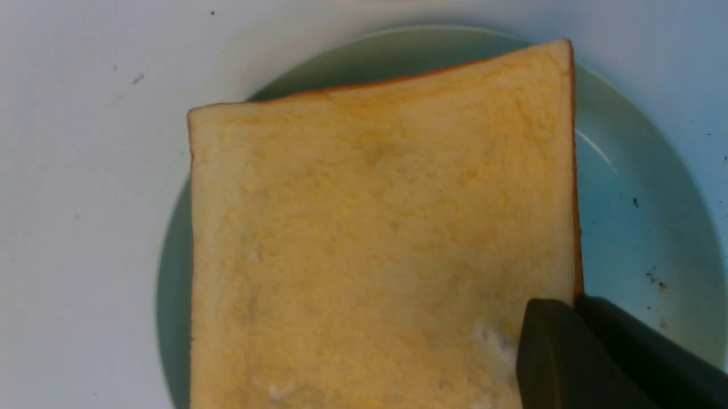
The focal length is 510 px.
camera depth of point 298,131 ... 6 inches
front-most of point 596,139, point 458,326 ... Point 458,326
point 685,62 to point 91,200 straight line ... 9 inches
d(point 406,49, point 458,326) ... 4 inches
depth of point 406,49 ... 7 inches
